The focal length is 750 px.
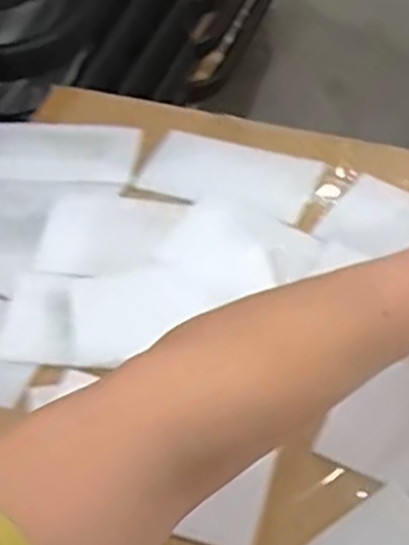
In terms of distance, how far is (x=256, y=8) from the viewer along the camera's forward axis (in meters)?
1.644

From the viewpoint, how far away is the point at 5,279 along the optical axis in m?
0.600

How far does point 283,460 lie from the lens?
1.426 feet

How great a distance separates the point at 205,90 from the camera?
1409 millimetres

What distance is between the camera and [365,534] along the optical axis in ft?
1.342

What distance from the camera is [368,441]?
451mm

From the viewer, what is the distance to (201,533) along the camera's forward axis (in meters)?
0.402

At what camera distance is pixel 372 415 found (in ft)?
1.503

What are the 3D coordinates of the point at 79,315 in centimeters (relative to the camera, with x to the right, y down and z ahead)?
(-9.0, 3.1, 53.5)

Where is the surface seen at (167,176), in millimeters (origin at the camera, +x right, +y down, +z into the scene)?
(-31, -80, 624)

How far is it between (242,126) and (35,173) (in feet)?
0.648

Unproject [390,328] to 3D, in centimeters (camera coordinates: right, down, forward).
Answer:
(8.5, 2.6, 34.5)

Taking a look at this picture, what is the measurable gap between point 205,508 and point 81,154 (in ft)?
1.123

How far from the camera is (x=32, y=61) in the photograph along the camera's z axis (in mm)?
755

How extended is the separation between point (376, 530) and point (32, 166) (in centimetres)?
39.4
